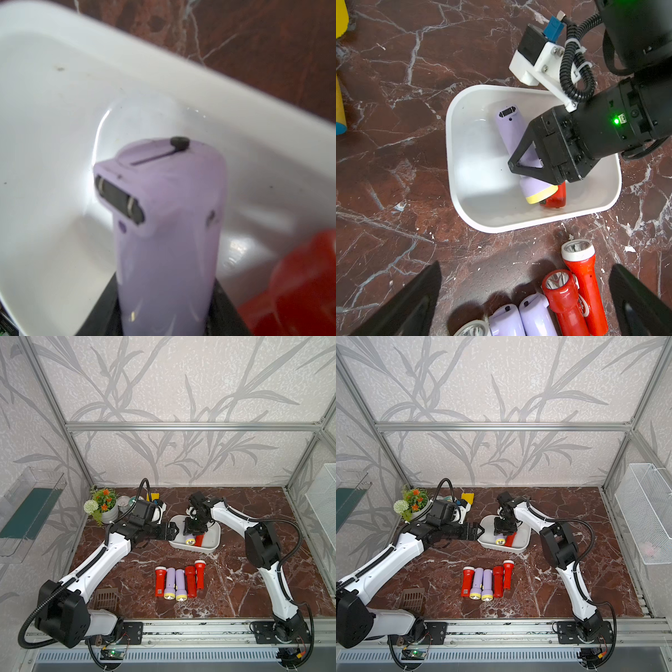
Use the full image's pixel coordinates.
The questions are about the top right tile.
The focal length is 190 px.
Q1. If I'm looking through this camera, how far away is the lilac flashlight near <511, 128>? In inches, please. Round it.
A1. 9 in.

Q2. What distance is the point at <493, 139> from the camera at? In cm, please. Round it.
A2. 29 cm.

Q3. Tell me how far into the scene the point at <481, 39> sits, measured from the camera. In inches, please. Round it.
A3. 13 in.

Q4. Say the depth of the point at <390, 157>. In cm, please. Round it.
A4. 25 cm.

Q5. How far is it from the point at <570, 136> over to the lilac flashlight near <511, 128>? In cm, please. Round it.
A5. 9 cm.

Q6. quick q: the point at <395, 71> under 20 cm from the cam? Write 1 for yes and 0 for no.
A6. 0

